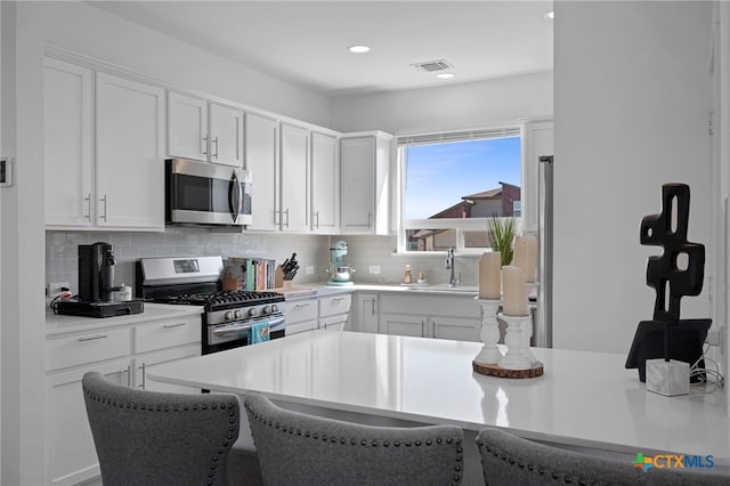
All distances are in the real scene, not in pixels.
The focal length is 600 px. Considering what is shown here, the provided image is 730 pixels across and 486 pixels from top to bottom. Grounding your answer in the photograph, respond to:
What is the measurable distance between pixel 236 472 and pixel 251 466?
0.06 meters

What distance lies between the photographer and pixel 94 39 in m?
3.69

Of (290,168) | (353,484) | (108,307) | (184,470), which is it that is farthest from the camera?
(290,168)

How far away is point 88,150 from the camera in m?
3.29

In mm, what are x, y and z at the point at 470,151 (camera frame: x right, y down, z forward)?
(976, -850, 5527)

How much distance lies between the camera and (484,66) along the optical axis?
4910mm

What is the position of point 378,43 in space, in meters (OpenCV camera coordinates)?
(0.09, -1.44, 4.32)

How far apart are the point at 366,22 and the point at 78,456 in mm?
3029

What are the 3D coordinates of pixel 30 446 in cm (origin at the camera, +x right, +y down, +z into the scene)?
(-137, 83, 244)

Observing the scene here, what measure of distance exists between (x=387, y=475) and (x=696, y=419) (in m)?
0.73

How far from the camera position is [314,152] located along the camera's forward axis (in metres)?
5.27

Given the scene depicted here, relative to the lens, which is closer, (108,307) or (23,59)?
(23,59)

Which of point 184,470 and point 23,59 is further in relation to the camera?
point 23,59

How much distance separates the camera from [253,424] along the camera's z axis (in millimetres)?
1264

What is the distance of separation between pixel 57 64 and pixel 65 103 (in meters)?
0.20

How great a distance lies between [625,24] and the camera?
2.90 m

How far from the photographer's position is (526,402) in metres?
1.46

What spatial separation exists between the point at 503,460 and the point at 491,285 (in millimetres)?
785

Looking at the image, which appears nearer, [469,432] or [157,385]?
[469,432]

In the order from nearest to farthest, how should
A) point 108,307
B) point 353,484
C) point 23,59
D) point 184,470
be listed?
point 353,484, point 184,470, point 23,59, point 108,307

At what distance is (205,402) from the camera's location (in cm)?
132

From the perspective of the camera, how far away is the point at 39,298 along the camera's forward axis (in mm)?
2451

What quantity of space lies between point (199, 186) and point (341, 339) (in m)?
2.05
